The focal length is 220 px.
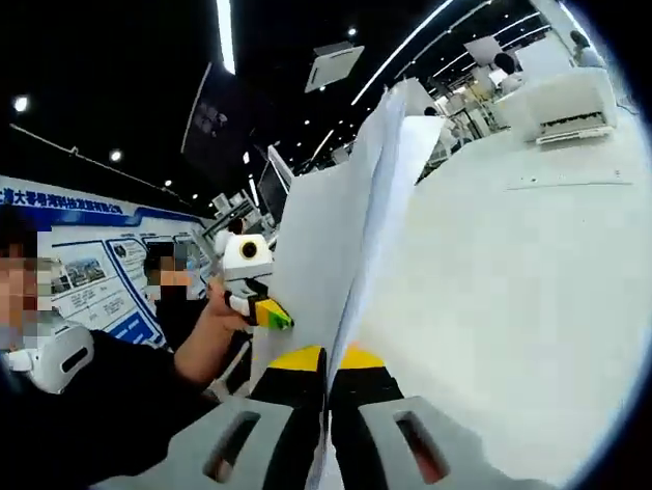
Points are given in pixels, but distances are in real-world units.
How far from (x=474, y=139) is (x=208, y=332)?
3824 mm

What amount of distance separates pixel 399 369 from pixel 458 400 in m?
0.074

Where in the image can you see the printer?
(561, 99)

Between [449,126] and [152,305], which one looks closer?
[152,305]

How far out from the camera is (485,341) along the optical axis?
139 mm

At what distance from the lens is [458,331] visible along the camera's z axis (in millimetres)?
170

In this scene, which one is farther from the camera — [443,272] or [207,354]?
[207,354]

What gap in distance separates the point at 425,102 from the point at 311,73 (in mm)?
4208

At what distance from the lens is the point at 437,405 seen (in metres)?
0.119

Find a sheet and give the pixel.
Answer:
[327,228]

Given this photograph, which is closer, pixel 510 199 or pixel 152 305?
pixel 510 199

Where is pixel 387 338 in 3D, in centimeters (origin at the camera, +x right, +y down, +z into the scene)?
(7.1, 10.8, 22.9)

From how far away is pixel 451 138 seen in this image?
94.96 inches

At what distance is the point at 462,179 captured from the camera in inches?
19.78

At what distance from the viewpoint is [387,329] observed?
24.3cm

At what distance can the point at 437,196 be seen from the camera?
1.690 ft

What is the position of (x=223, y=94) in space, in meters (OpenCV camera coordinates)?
(-0.383, -0.562, 0.607)

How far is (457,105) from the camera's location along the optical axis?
2.338 m

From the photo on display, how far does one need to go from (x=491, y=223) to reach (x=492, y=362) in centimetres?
23.4
